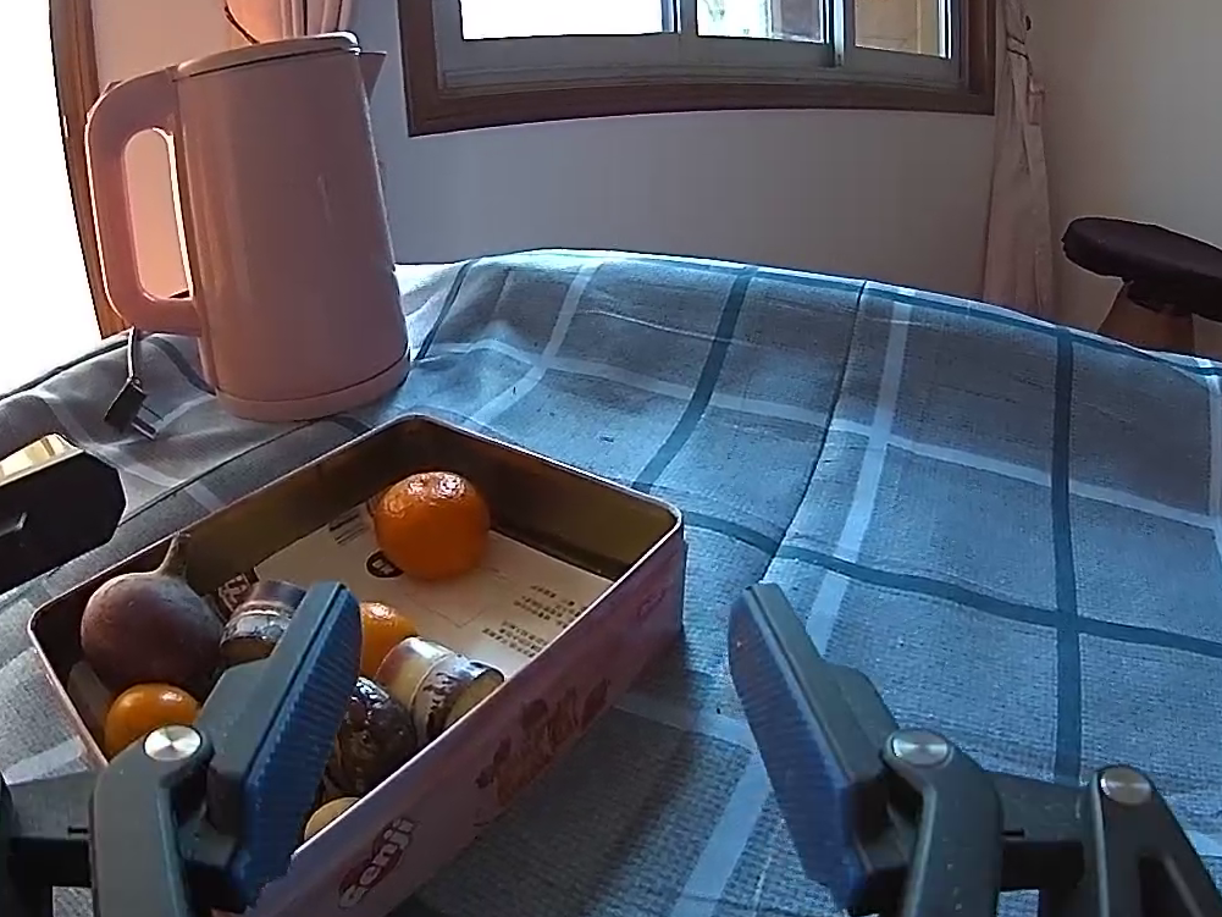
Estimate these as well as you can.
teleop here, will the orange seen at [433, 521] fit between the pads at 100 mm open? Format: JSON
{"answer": true}
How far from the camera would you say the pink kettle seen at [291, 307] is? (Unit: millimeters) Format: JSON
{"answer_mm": 433}
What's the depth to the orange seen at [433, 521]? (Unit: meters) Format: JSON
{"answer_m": 0.294}
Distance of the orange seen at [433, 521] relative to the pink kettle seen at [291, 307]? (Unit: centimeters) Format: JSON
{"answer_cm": 20.5}
